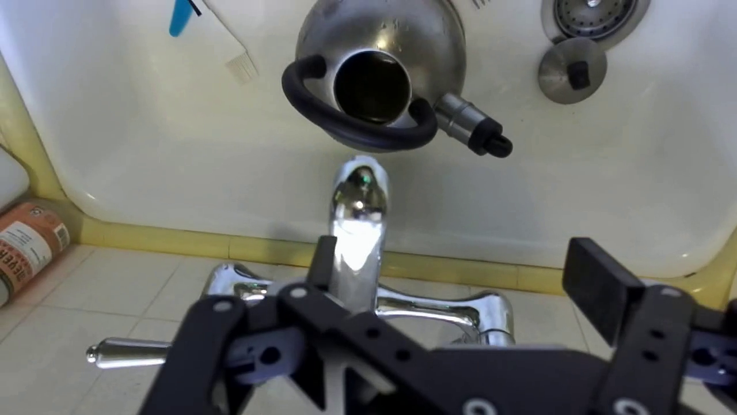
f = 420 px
Question: In the actual world, the small metal lid located at (558, 74) is how far from the surface at (173, 61)? A rough figure will do.
Answer: 47 cm

Question: Estimate depth: the surface at (610, 312). A rough figure will do.
Answer: 13 cm

Question: How far is the surface at (510, 48) from where the picture was taken? A rough figure will do.
Answer: 49 cm

Question: From where the camera stands, is the surface at (192, 344) or the small metal lid located at (558, 74) closer?
Answer: the surface at (192, 344)

Question: Estimate the camera's range to the surface at (714, 108). A rough figure will do.
Answer: 43 cm

Question: What's the range from the camera to the surface at (497, 148)? A rough figure will do.
Answer: 40 cm

Question: How far is the surface at (601, 43) from me, looking through this camera? A rough figure will do.
Answer: 48 cm

Question: Give me the range from the camera to the surface at (173, 61). A rough figure will do.
Answer: 54 cm

